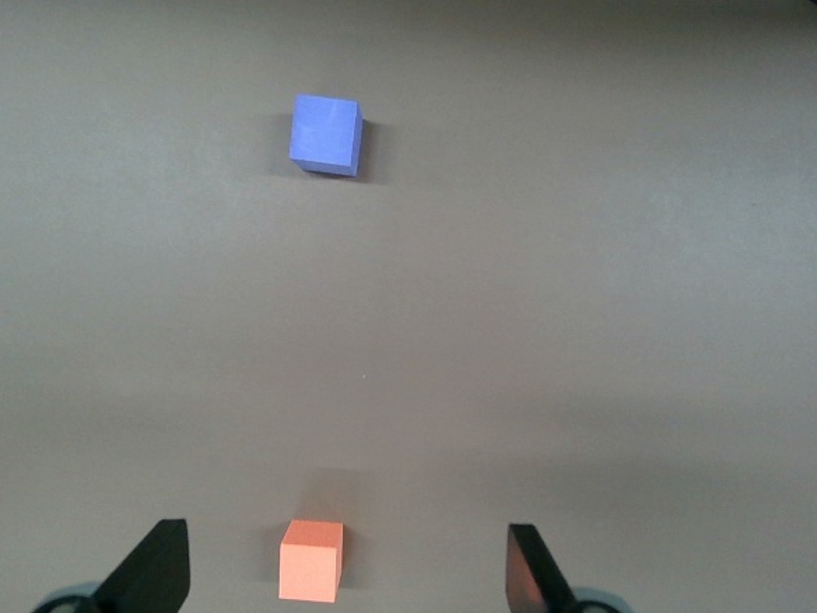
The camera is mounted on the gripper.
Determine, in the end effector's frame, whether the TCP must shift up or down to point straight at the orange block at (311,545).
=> Down.
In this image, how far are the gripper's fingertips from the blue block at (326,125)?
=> 42.9 cm.
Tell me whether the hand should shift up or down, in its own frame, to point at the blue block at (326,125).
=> Up.
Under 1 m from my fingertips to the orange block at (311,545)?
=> Yes.
